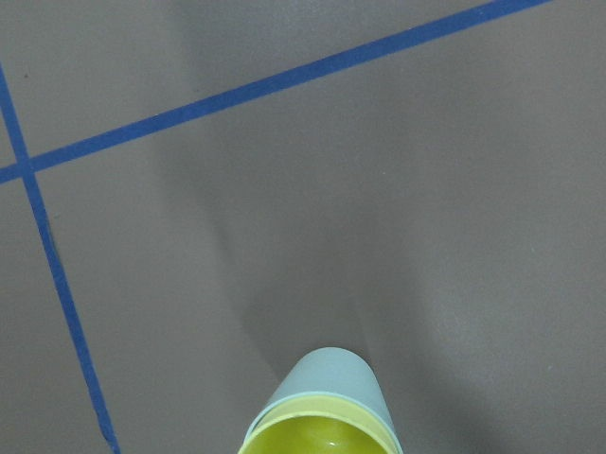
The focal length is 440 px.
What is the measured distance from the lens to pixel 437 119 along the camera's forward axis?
0.265 m

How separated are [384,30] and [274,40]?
0.223 ft

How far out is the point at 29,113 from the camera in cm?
30.1

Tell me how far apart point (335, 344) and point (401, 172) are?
119 millimetres

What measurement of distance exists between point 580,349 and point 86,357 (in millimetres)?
328

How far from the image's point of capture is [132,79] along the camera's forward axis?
28.9 cm

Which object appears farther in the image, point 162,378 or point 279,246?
point 162,378

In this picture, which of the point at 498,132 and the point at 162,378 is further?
the point at 162,378

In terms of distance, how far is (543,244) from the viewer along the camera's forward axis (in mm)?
264

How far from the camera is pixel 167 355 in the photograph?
304 mm

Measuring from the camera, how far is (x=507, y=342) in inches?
10.73

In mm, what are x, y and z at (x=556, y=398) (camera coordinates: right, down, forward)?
(158, 107, 272)

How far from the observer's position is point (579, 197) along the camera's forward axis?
25.9cm

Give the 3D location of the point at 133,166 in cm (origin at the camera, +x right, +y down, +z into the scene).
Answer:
(-11.3, -4.0, 29.5)

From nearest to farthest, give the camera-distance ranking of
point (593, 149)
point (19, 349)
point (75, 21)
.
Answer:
1. point (593, 149)
2. point (75, 21)
3. point (19, 349)

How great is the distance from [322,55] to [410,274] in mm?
147

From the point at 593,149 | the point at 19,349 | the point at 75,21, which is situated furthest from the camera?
the point at 19,349

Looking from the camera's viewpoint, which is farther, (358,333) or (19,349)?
(19,349)

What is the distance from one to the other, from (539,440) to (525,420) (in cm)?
1.5

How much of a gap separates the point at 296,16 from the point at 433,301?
0.645 feet

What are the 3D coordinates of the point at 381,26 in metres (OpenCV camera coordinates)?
(0.048, -0.121, 0.264)

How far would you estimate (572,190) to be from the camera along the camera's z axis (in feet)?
0.850

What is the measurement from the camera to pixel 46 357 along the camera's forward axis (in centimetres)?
31.7
